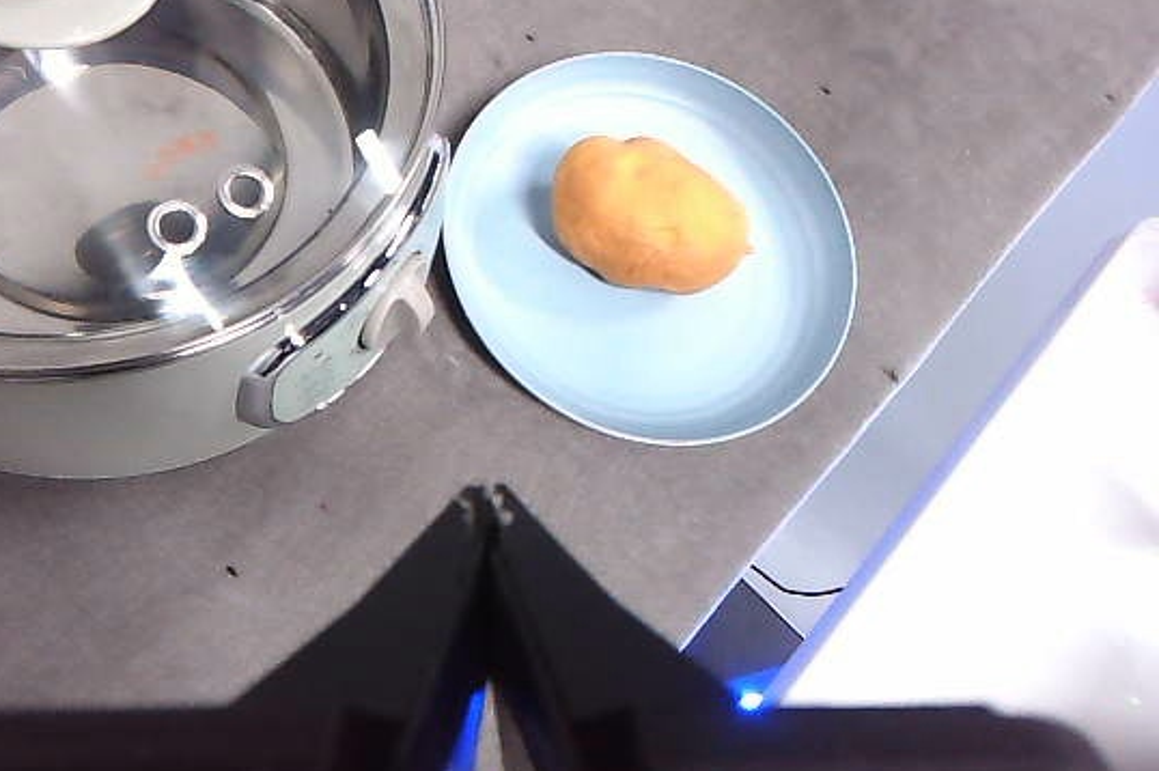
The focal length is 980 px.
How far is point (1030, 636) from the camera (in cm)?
43.9
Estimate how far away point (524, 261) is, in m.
0.46
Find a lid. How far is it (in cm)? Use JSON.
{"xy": [242, 18], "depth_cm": 41.3}
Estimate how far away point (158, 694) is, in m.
0.37
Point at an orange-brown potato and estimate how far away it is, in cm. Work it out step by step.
Pixel: (638, 212)
Opposite edges: (555, 210), (747, 218)
Apparent span = sqrt((747 - 555)**2 + (218 - 210)**2) = 192 px
Actual span ~ 8.6 cm
Distance from the camera = focal length * actual span / apparent span = 980 * 8.6 / 192 = 43.9 cm
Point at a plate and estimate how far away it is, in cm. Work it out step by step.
Pixel: (653, 367)
Opposite edges: (497, 96), (800, 399)
Apparent span = sqrt((800 - 497)**2 + (399 - 96)**2) = 429 px
Actual span ~ 20.1 cm
Distance from the camera = focal length * actual span / apparent span = 980 * 20.1 / 429 = 45.9 cm
